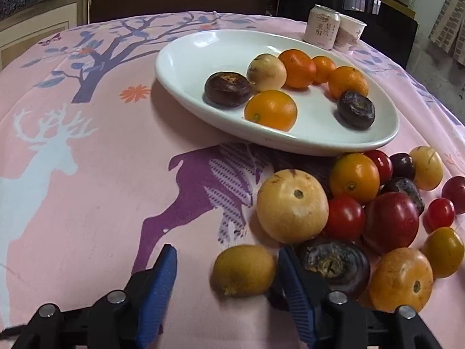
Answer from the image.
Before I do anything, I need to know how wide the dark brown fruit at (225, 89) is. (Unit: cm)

4.2 centimetres

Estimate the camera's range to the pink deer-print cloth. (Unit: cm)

15.6 centimetres

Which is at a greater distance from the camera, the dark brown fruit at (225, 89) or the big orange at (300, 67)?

the big orange

